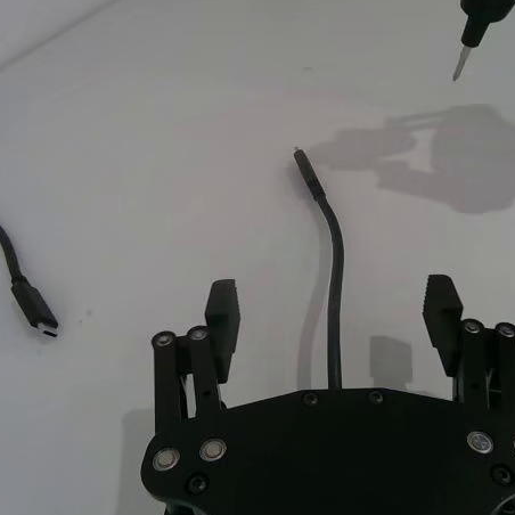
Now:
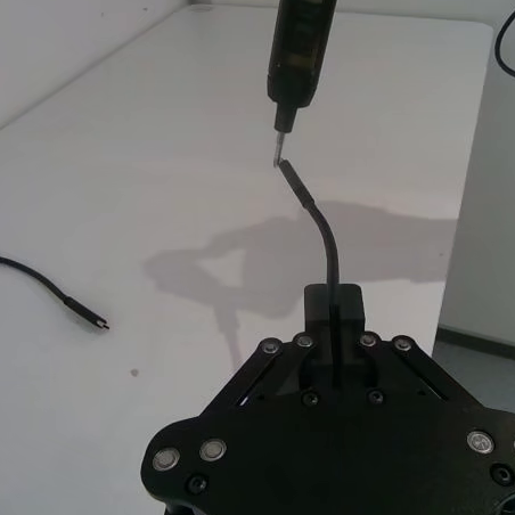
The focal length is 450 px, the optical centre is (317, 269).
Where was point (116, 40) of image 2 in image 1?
out of view
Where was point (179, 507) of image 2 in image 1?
on the gripper
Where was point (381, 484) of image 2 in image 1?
on the gripper
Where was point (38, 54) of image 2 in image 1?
out of view
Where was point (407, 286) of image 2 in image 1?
out of view
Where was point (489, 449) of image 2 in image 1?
on the gripper
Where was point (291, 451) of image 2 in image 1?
on the gripper
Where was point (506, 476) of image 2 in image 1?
on the gripper
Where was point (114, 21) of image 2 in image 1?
out of view
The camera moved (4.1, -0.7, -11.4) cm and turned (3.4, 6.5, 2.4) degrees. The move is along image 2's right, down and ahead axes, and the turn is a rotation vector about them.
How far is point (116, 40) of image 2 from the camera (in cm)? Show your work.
In image 1: out of view, so can't triangulate
Estimated depth: about 68.3 cm
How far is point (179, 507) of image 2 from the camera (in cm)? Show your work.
In image 1: it moves with the camera, so can't triangulate
Estimated depth: about 9.6 cm
